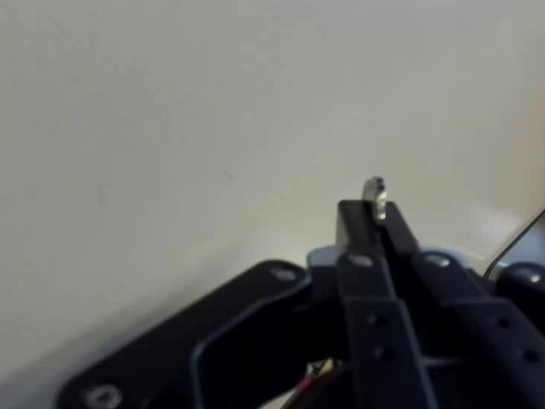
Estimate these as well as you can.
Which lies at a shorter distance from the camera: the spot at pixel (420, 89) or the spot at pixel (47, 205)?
The spot at pixel (47, 205).
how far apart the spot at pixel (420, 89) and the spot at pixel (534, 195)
279mm.
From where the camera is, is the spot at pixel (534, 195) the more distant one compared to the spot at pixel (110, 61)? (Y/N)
Y.
